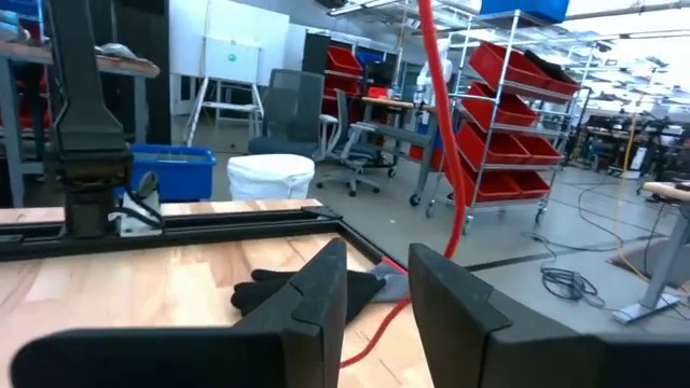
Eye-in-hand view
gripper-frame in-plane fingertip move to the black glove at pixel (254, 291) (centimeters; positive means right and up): -11.2, -17.9
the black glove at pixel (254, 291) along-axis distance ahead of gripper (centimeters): 22.7
